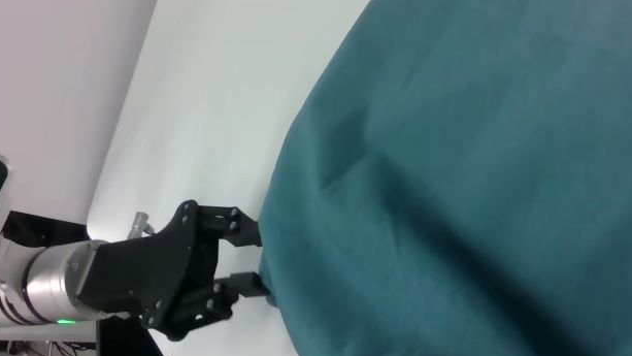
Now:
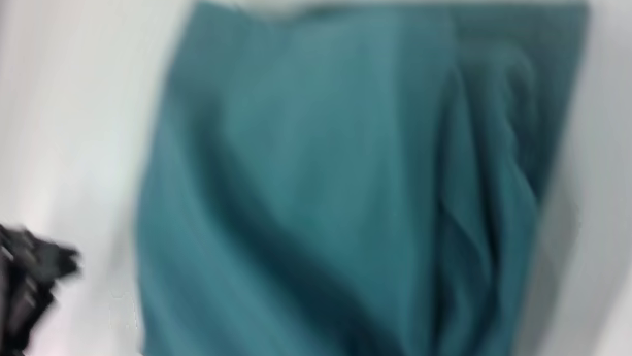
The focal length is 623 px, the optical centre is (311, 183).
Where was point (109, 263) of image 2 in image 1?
hidden
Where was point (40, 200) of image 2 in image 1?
[165, 151]
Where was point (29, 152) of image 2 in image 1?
[158, 100]
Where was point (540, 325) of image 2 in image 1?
out of view
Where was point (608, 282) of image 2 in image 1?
out of view
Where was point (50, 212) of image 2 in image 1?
[174, 164]
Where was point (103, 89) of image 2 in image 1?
[244, 40]
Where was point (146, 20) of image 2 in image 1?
out of view
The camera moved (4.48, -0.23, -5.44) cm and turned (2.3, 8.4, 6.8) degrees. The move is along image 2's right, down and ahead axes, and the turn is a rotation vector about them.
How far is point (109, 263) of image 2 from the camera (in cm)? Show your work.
Match in image 1: hidden, so can't triangulate
Depth ≈ 54.1 cm
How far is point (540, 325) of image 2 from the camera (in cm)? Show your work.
Match in image 1: out of view, so can't triangulate
Depth ≈ 25.8 cm
